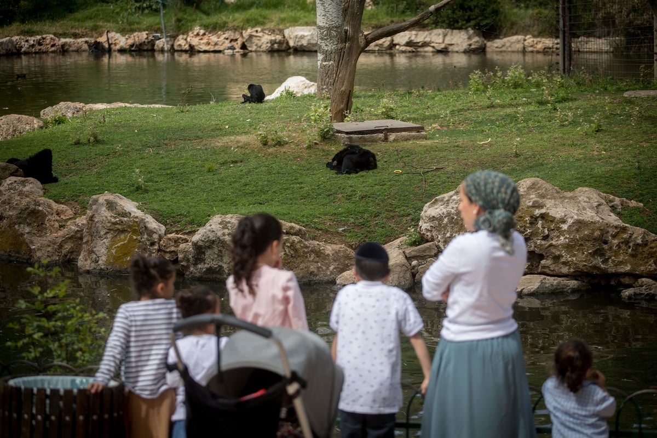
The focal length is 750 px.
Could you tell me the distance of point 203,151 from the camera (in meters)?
12.6

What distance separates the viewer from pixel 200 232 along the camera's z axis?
8.91 meters

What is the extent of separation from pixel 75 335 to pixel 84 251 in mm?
5156

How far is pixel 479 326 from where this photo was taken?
141 inches

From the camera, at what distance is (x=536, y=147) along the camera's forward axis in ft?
37.9

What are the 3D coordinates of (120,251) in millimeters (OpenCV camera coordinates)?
(-2591, 402, 9328)

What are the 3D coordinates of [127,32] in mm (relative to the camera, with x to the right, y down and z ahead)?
(-13320, -12323, 49656)

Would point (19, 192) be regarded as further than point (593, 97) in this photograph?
No

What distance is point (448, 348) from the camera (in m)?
3.65

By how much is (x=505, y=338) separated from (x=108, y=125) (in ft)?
43.0

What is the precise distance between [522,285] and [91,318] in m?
5.26

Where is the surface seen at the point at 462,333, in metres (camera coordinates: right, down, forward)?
(0.65, 0.55, 3.60)

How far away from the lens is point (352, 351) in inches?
146

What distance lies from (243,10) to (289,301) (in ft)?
165

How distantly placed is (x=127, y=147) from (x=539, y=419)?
9.60 m

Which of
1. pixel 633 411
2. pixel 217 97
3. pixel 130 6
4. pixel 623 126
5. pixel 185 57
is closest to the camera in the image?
pixel 633 411

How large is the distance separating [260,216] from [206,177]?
7.72m

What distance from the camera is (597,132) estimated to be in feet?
39.9

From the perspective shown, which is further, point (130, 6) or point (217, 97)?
point (130, 6)

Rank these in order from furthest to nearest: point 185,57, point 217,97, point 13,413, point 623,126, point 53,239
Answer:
1. point 185,57
2. point 217,97
3. point 623,126
4. point 53,239
5. point 13,413

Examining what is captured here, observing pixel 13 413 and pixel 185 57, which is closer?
pixel 13 413

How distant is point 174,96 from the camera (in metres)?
24.2

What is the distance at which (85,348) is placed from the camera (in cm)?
436
